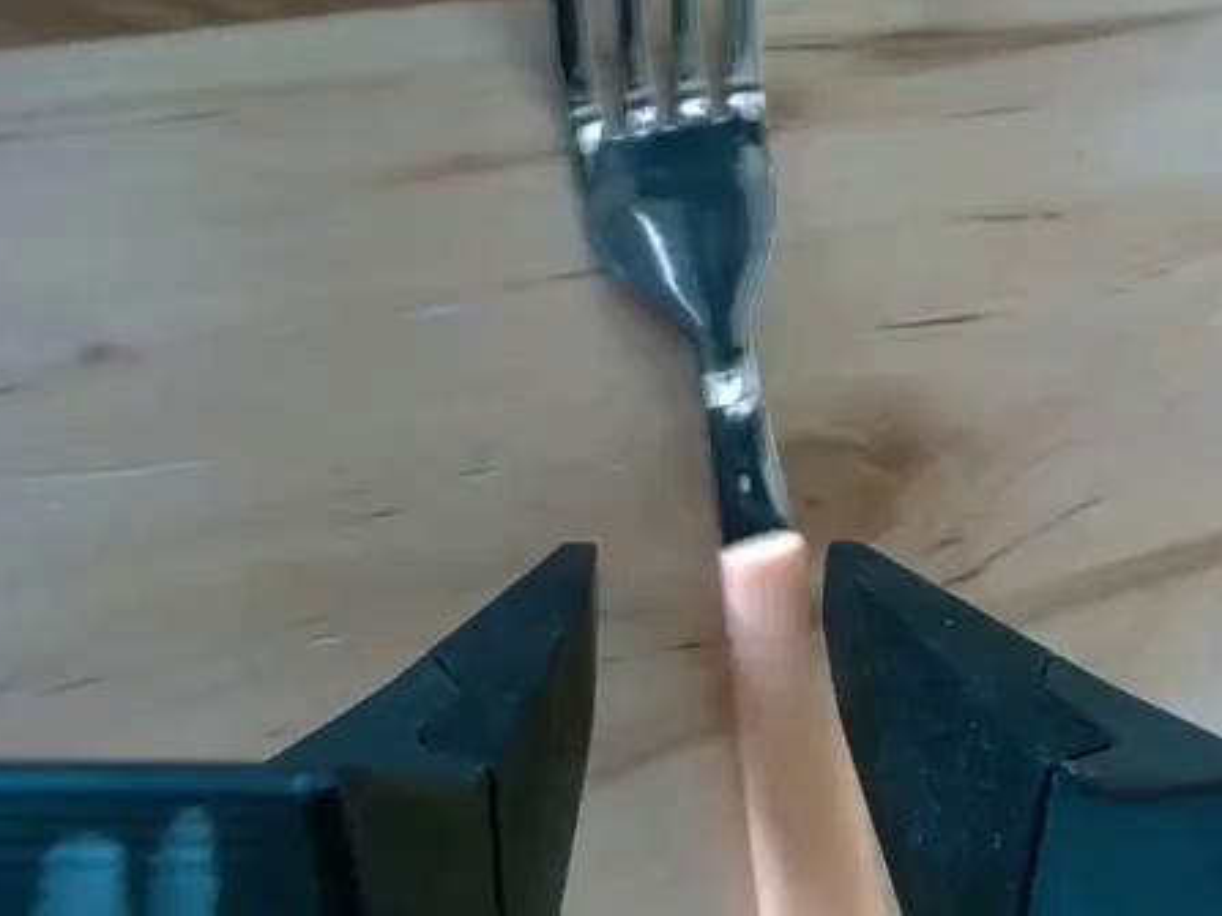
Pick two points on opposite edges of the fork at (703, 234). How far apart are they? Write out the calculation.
True span ≈ 2.2 cm
Edge pixels: (588, 242), (771, 230)
Span in the image = √((771 - 588)² + (242 - 230)²) = 183 px
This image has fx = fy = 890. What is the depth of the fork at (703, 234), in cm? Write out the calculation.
Depth = focal length × true span / span in the image = 890 × 2.2 / 183 = 10.7 cm
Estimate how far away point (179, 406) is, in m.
0.099
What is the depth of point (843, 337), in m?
0.119
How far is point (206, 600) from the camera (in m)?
0.104
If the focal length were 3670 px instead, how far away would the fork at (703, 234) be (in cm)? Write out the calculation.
Depth = focal length × true span / span in the image = 3670 × 2.2 / 183 = 44.1 cm
